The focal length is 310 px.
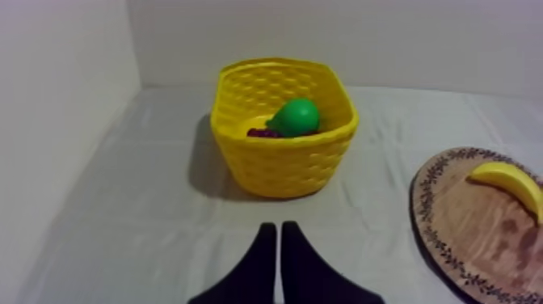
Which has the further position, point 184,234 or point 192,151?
point 192,151

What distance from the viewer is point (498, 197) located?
0.41 meters

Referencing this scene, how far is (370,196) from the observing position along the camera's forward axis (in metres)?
0.44

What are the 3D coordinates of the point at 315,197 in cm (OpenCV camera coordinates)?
(6.3, 6.1, 44.5)

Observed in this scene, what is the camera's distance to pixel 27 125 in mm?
355

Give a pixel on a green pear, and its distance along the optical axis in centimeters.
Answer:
[296,116], 50.6 centimeters

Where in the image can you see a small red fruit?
(261, 133)

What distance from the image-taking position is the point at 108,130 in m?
0.59

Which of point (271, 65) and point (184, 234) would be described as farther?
point (271, 65)

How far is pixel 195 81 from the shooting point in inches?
28.55

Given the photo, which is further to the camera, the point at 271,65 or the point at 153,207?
the point at 271,65

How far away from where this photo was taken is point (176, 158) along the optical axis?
51.5cm

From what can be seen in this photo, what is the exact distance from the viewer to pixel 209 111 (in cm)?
62.4

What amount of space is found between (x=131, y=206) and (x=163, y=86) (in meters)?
0.39

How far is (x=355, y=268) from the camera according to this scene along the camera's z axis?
0.35 m

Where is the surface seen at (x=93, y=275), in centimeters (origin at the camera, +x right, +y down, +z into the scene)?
(-23.6, 16.0, 34.3)

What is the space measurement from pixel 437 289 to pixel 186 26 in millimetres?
686

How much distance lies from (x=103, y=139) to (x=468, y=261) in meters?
0.66

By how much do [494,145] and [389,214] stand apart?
1.079ft
